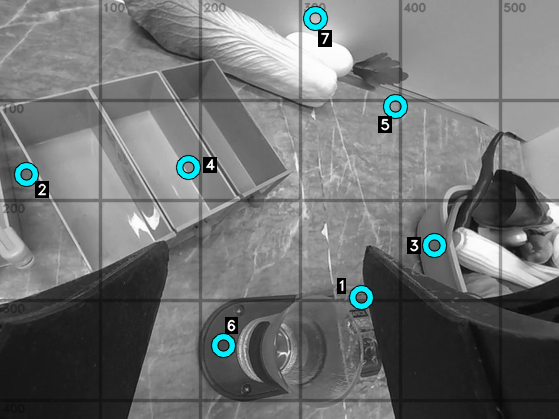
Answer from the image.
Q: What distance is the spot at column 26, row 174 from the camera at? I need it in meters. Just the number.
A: 0.341
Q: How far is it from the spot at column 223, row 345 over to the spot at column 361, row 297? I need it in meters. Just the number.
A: 0.145
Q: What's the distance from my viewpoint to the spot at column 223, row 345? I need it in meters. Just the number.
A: 0.342
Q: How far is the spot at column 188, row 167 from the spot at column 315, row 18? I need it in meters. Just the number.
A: 0.331
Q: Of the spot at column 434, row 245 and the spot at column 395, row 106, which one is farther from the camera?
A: spot at column 395, row 106
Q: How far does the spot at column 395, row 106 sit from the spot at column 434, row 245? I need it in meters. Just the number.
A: 0.293
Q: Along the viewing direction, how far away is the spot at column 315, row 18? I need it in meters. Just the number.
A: 0.538
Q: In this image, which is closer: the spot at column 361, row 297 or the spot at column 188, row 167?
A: spot at column 361, row 297
